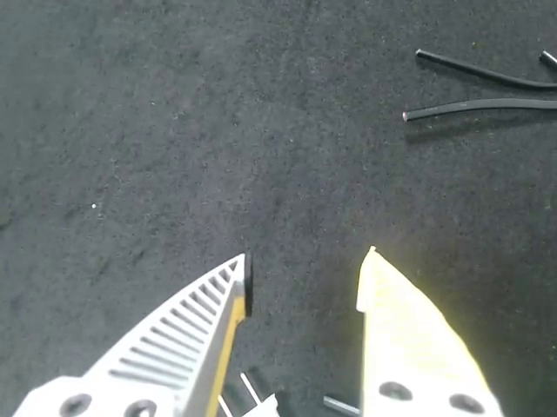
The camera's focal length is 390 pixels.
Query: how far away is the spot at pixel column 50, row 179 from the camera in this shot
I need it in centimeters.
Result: about 20.1 cm
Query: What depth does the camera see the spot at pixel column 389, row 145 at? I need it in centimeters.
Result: about 19.9 cm
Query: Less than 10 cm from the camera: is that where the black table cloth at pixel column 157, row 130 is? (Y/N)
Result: N
